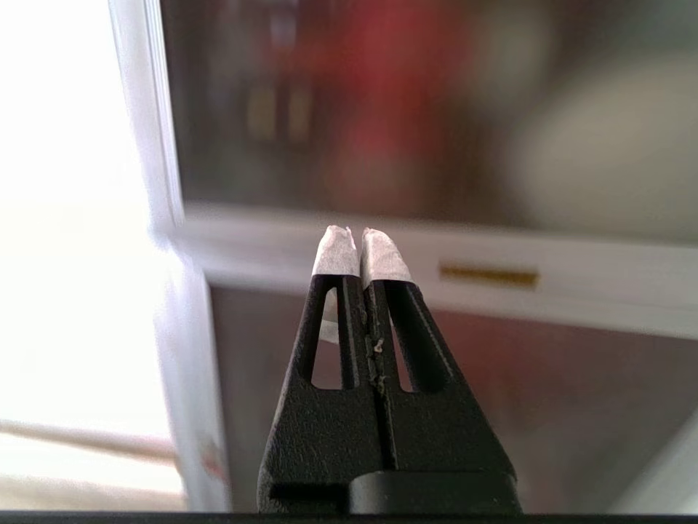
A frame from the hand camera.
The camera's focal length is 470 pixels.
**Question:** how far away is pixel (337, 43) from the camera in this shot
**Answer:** Looks like 13.6 in.

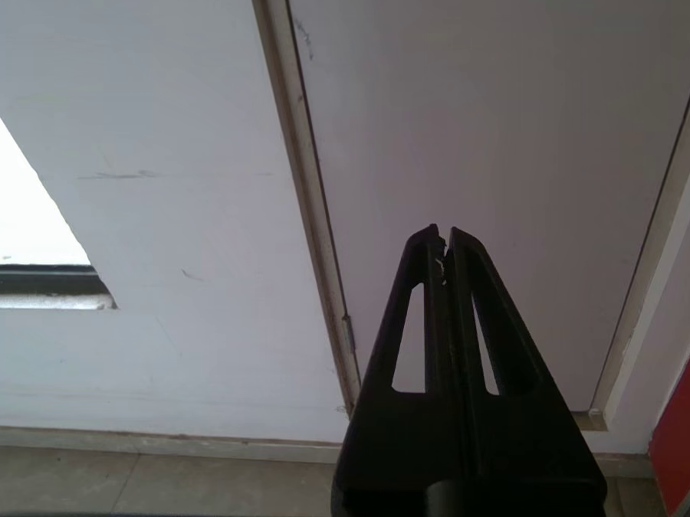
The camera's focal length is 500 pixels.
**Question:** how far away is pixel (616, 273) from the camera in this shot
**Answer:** Looks like 30.9 in.

